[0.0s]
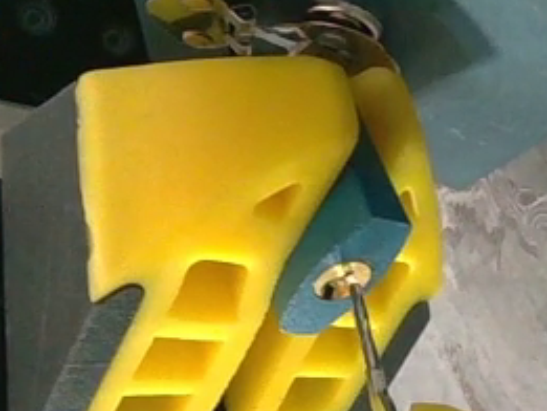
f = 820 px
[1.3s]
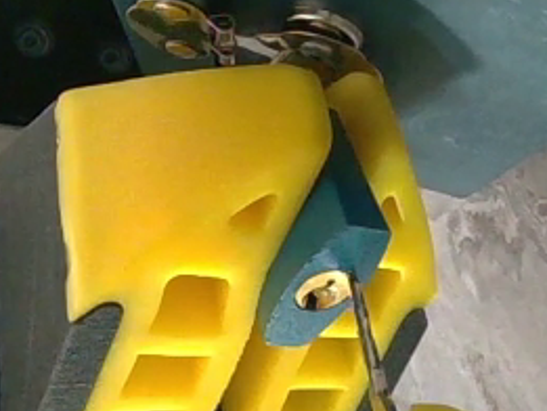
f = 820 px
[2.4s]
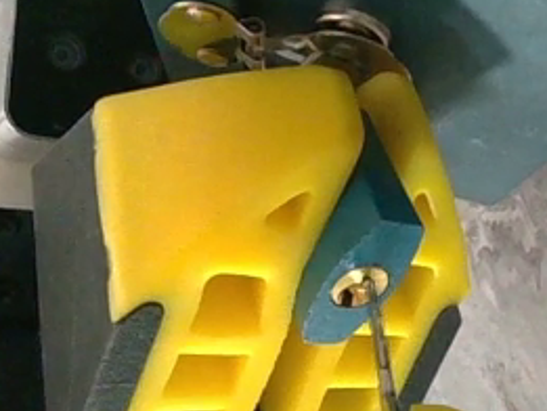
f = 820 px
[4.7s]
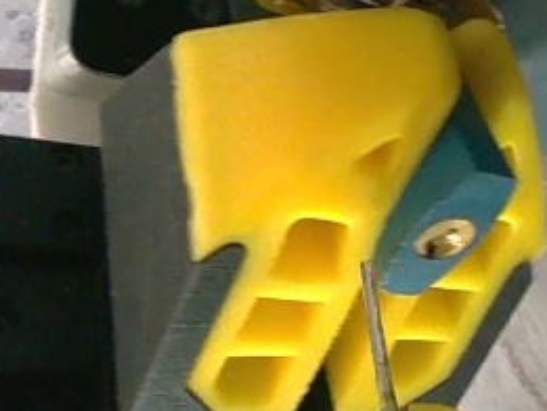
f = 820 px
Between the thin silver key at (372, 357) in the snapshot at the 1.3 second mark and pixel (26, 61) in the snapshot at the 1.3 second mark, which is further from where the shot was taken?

pixel (26, 61) in the snapshot at the 1.3 second mark

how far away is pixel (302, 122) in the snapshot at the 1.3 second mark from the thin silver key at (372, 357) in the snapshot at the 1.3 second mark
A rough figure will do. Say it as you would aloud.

thirty-two millimetres

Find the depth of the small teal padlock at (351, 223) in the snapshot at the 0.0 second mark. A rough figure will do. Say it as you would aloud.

one hundred six millimetres

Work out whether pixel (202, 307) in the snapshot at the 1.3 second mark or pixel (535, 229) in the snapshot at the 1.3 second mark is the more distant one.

pixel (535, 229) in the snapshot at the 1.3 second mark

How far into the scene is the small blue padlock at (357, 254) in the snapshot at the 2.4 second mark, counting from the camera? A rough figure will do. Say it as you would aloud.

one hundred two millimetres

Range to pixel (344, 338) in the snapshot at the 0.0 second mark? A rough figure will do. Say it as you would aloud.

one hundred thirty millimetres

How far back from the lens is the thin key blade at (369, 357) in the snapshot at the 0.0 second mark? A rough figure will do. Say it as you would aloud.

one hundred eleven millimetres

